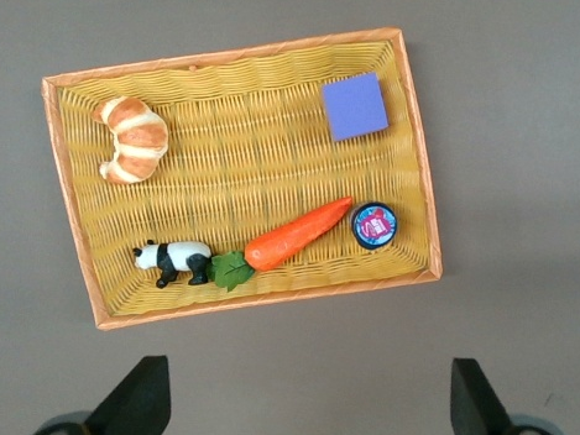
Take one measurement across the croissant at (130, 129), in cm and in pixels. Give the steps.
True span ≈ 9.6 cm
Edges: (127, 97), (137, 182)
Span in the image = √((137 - 127)² + (182 - 97)²) = 86 px
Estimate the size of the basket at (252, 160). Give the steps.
True span ≈ 39.7 cm
Edges: (66, 204), (425, 150)
Span in the image = √((425 - 66)² + (204 - 150)²) = 363 px
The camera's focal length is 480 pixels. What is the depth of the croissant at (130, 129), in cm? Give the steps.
Distance = focal length · true span / span in the image = 480 · 9.6 / 86 = 53.6 cm
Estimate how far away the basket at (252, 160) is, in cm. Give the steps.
Distance = focal length · true span / span in the image = 480 · 39.7 / 363 = 52.5 cm
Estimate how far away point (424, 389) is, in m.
0.62
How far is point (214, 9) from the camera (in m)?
0.57
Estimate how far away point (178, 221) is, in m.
0.58
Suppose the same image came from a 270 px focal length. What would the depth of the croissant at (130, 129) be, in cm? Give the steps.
Distance = focal length · true span / span in the image = 270 · 9.6 / 86 = 30.1 cm
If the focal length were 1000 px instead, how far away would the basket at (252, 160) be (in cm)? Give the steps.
Distance = focal length · true span / span in the image = 1000 · 39.7 / 363 = 109.4 cm
